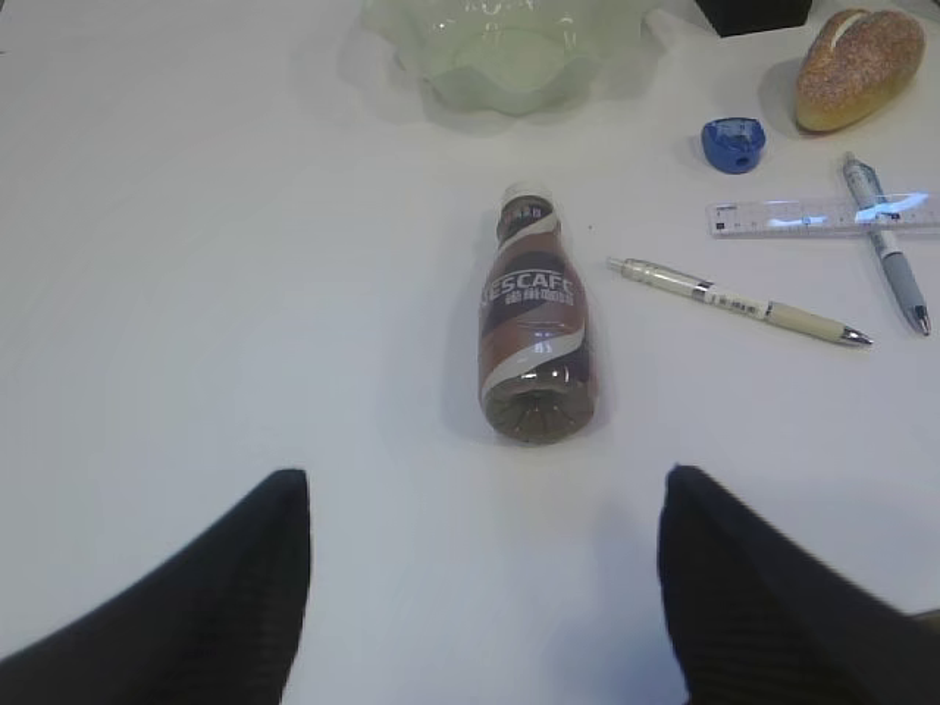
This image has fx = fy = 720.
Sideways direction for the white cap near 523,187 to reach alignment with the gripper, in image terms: left.
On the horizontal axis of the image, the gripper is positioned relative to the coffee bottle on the left.
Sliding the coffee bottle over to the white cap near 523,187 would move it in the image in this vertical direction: up.
